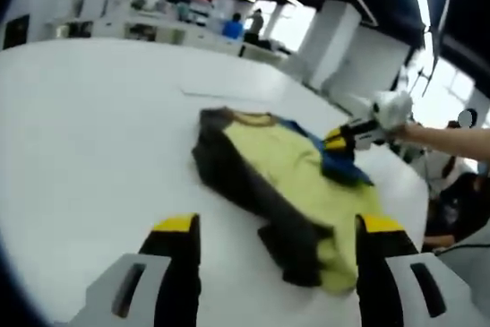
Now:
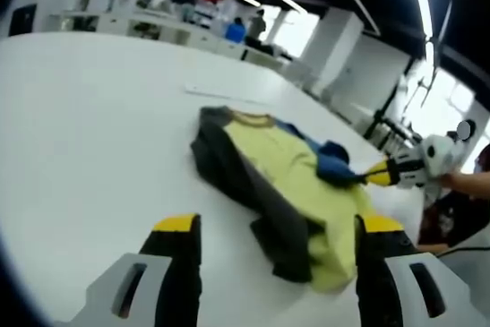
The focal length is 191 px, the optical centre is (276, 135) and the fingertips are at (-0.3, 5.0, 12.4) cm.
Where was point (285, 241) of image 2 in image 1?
[293, 246]
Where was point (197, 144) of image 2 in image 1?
[198, 149]
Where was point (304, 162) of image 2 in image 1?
[308, 161]
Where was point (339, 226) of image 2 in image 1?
[346, 227]
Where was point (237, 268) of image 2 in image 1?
[245, 273]
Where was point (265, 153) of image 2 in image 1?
[268, 154]
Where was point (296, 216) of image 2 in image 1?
[302, 219]
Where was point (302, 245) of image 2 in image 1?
[310, 249]
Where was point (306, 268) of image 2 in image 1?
[315, 272]
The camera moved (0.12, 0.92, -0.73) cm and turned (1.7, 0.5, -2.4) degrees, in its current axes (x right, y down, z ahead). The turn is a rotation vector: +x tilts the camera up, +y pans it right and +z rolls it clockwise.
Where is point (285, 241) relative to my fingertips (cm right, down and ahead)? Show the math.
In image 1: (293, 246)
Lens distortion: too large to triangulate
Depth by eye: about 16.0 cm
Right of the camera: about 0.9 cm
Down from the camera: about 10.0 cm
Offset = (right, down, depth) - fingertips = (0.9, 10.0, 16.0) - (-0.3, 5.0, 12.4) = (1.2, 5.0, 3.6) cm
Between the fingers? no
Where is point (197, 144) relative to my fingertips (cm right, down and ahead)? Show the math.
In image 1: (198, 149)
Lens distortion: small
Corrected for the turn = (198, 149) rotated by (-1.7, -0.5, 2.4) degrees = (195, 151)
Disparity in y = 151 - 144 = 7 px, too small to triangulate
Depth by eye: about 24.4 cm
Right of the camera: about -10.7 cm
Down from the camera: about 1.2 cm
Offset = (right, down, depth) - fingertips = (-10.7, 1.2, 24.4) - (-0.3, 5.0, 12.4) = (-10.4, -3.8, 12.0) cm
Between the fingers? no
